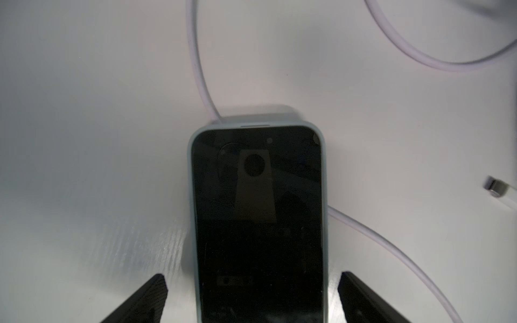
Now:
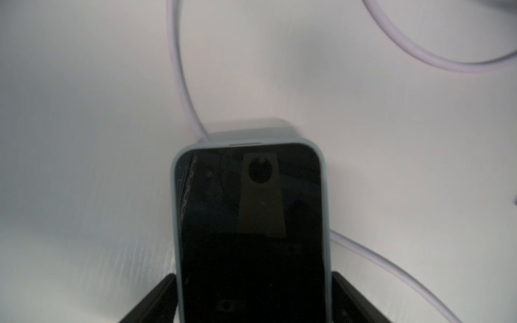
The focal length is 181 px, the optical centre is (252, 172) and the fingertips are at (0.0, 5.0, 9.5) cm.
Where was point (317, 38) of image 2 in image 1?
[320, 35]
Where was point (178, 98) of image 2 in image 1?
[193, 81]
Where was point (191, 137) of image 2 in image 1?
[204, 119]
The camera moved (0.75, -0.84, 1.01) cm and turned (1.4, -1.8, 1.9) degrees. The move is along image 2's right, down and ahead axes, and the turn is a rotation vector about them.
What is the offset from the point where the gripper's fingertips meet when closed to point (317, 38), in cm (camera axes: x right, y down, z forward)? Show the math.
Same point in image 1: (320, 35)
Lens distortion: small
With the camera's turn undone = (320, 35) rotated by (-1.4, 1.8, -1.9) degrees = (321, 38)
Parallax in x = 321 - 317 = 4 px, too small to triangulate
Estimated depth ≈ 9.7 cm
Right of the camera ≈ 3.5 cm
Down from the camera ≈ -6.7 cm
From the fingertips = (right, down, depth) - fingertips = (3.5, -6.7, 9.7) - (0.0, 5.0, 9.5) = (3.5, -11.7, 0.2) cm
Would the fingertips close on that exact spot? no
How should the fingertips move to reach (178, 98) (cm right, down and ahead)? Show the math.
Same point in image 1: (193, 81)
Lens distortion: small
With the camera's turn undone = (193, 81) rotated by (-1.4, 1.8, -1.9) degrees = (197, 89)
Parallax in x = 197 - 178 = 19 px
Pixels from centre = 197 - 252 = -55 px
Depth = (focal length · move right - pixels from centre · move ahead) / parallax = (181 · 0.75 - (-55) · 1.01) / 19 = (135.75 - (-55.55)) / 19 = 191.3 / 19 = 10.1 cm
Right of the camera ≈ -4.2 cm
Down from the camera ≈ -3.9 cm
From the fingertips = (right, down, depth) - fingertips = (-4.2, -3.9, 10.1) - (0.0, 5.0, 9.5) = (-4.2, -8.9, 0.6) cm
Would the fingertips close on that exact spot? no
